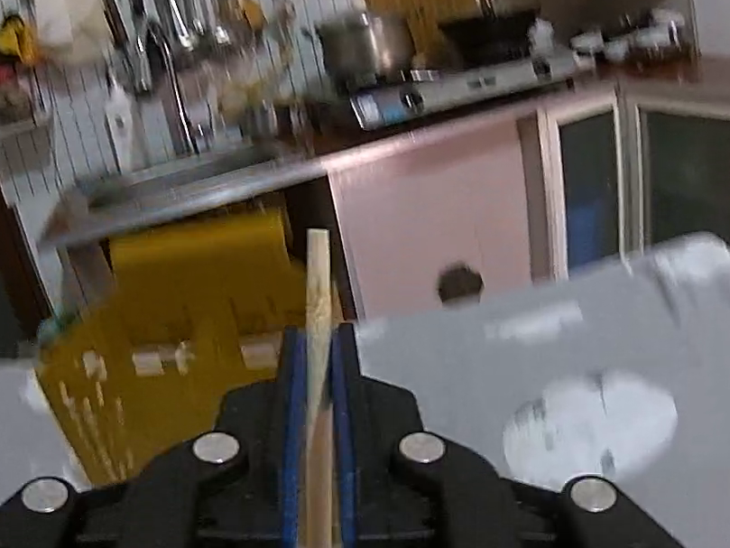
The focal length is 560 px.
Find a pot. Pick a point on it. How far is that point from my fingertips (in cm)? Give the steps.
Where the fingertips would meet: at (318, 348), depth ≈ 12.9 cm
Pot: at (365, 48), depth ≈ 133.8 cm
Ahead = object depth − fingertip depth = 133.8 − 12.9 = 120.9 cm
Right of the fingertips ≈ 12.4 cm
Down from the fingertips ≈ -39.7 cm
Distance = √(ahead² + right² + down²) = √(120.9² + 12.4² + (-39.7)²) = 127.9 cm
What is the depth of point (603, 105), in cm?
139.7
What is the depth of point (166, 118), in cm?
155.5
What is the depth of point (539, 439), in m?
0.295
